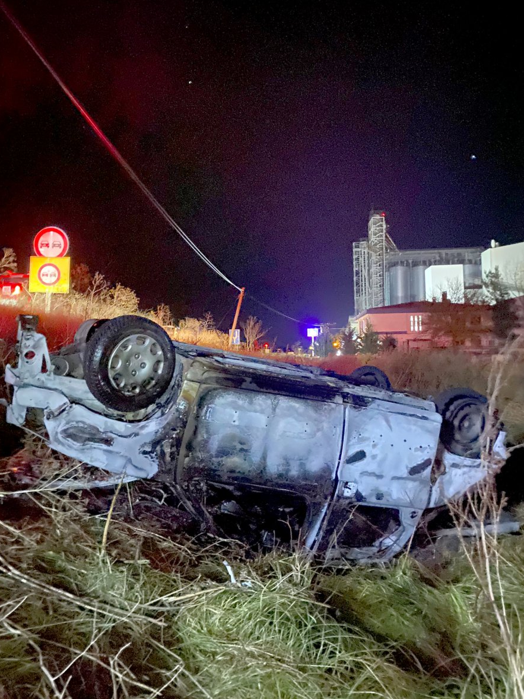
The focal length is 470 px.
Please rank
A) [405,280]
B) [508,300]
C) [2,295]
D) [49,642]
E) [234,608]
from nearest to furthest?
[49,642]
[234,608]
[2,295]
[508,300]
[405,280]

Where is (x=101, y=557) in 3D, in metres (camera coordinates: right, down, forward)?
(-0.86, 1.11, 2.54)

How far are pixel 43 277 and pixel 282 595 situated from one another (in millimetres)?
6685

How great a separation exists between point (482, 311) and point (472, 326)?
3.46 ft

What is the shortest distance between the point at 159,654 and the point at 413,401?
7.31 feet

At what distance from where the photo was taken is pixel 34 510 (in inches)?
118

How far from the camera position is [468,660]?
6.98 ft

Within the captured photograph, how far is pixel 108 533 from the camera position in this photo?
2.96 m

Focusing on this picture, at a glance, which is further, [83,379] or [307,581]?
[83,379]

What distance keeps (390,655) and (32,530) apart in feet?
6.46

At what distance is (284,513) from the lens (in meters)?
3.12

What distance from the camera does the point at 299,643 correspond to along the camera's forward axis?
226 centimetres

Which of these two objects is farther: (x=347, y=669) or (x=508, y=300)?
(x=508, y=300)

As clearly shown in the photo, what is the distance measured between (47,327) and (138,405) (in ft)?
16.8

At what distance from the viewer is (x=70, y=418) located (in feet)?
9.94

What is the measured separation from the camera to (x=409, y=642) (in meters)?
2.43

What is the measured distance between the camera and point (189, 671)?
2.00m

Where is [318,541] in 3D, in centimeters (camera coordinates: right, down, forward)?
(37, 125, 311)

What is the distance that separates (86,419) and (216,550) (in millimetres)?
1185

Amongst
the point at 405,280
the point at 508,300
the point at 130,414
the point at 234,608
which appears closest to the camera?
the point at 234,608

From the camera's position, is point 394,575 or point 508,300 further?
point 508,300

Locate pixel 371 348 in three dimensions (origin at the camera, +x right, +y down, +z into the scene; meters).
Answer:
(6.16, -0.04, 26.69)

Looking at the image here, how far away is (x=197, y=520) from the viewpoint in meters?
3.18
